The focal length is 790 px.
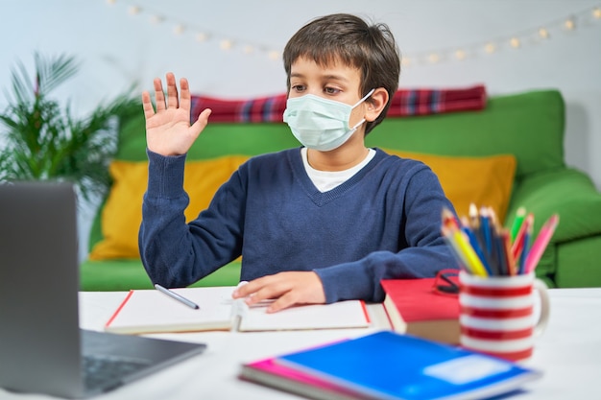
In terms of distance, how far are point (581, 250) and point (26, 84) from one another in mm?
2215

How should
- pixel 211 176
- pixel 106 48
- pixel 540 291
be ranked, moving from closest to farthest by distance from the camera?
pixel 540 291 < pixel 211 176 < pixel 106 48

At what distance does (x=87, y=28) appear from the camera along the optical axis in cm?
316

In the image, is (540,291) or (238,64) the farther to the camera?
(238,64)

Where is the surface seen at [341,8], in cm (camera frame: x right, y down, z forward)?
(16, -74, 302)

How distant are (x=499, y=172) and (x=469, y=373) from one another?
2.05 m

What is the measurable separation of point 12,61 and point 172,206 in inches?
89.9

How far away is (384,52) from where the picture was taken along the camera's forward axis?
149 centimetres

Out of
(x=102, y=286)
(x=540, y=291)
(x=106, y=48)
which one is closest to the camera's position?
(x=540, y=291)

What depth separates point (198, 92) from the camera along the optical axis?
3139mm

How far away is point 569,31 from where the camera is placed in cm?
290

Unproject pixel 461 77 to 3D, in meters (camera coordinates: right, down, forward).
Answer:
(0.62, -0.47, 3.02)

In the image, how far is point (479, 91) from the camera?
2.79 metres

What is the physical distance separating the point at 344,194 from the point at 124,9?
2.06 m

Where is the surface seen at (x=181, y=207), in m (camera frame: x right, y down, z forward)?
(-0.18, 0.01, 1.23)

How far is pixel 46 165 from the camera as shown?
288cm

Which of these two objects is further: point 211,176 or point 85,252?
point 85,252

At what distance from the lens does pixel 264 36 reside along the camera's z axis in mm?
3115

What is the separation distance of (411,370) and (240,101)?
7.85 ft

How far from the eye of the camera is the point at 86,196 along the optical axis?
2955 mm

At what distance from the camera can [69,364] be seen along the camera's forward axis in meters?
0.65

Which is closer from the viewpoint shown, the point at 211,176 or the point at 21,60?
the point at 211,176

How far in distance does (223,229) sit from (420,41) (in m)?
1.82
